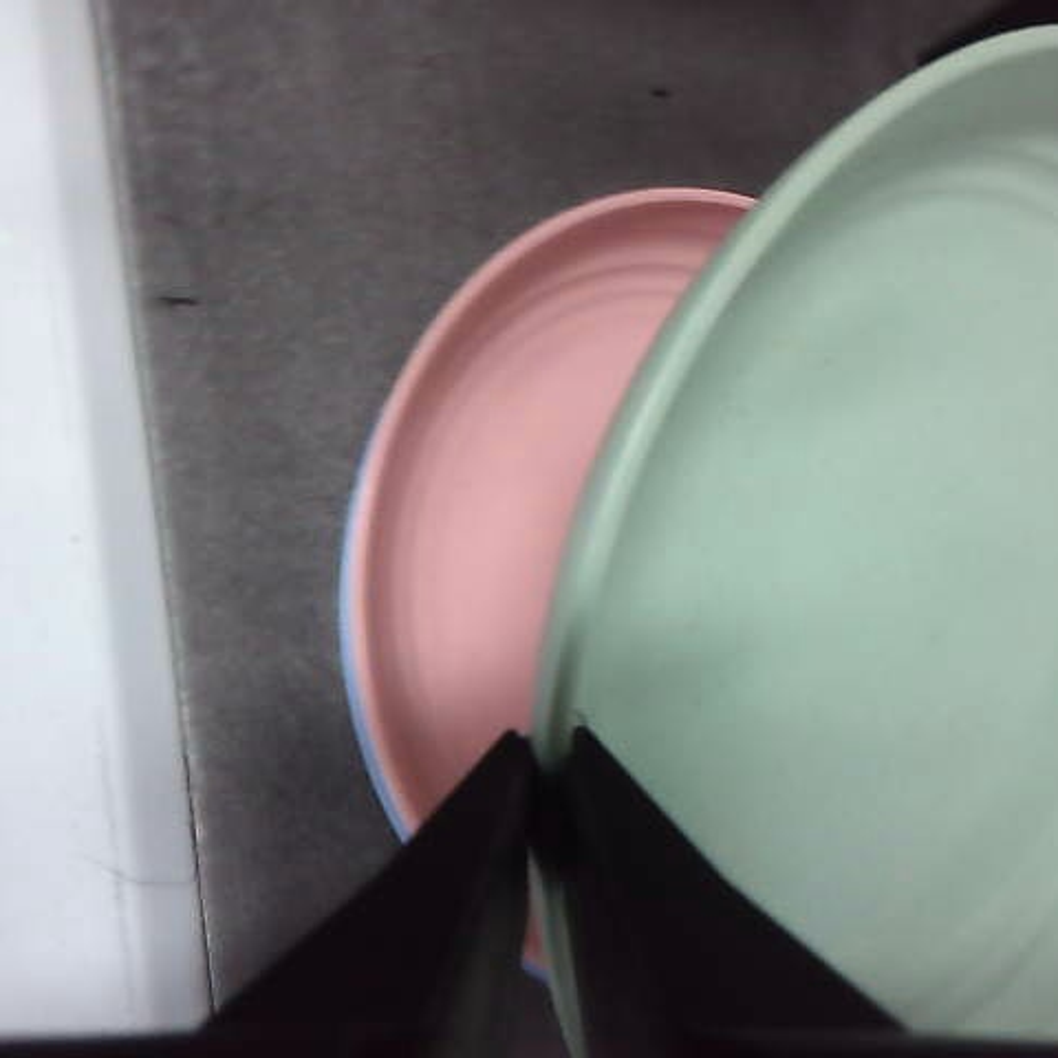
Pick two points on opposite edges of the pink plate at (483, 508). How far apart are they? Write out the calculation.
Physical span ~ 15.0 cm
Edges: (370, 766), (614, 197)
Apparent span = sqrt((614 - 370)**2 + (766 - 197)**2) = 619 px
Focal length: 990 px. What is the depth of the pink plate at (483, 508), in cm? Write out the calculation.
Depth = focal length * physical span / apparent span = 990 * 15.0 / 619 = 24.0 cm
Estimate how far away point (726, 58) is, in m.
0.315
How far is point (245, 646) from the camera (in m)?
0.233
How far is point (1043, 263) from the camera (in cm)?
16.6
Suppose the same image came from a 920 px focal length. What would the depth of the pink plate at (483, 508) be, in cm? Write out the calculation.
Depth = focal length * physical span / apparent span = 920 * 15.0 / 619 = 22.3 cm
